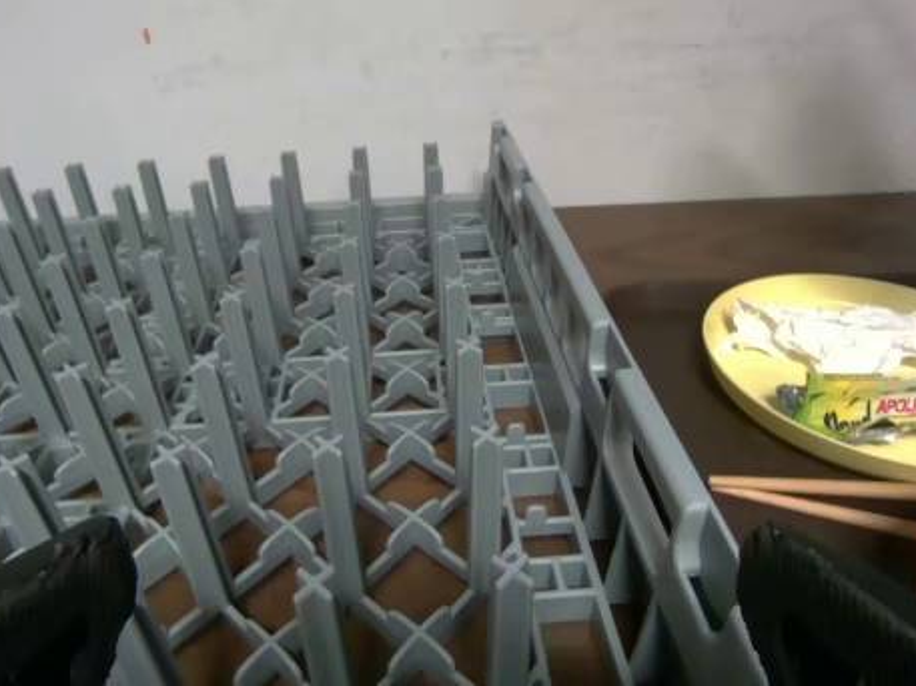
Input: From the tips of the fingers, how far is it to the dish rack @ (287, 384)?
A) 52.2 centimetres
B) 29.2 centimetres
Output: B
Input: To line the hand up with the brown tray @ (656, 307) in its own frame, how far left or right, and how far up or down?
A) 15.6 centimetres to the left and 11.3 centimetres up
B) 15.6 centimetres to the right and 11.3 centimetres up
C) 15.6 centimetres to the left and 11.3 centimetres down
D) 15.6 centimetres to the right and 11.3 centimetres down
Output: D
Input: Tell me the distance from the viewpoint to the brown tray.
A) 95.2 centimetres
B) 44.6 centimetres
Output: B
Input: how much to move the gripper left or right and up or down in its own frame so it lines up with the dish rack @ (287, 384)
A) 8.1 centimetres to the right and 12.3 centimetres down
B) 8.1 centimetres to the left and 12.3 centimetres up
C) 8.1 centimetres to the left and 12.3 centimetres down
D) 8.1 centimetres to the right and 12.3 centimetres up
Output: C
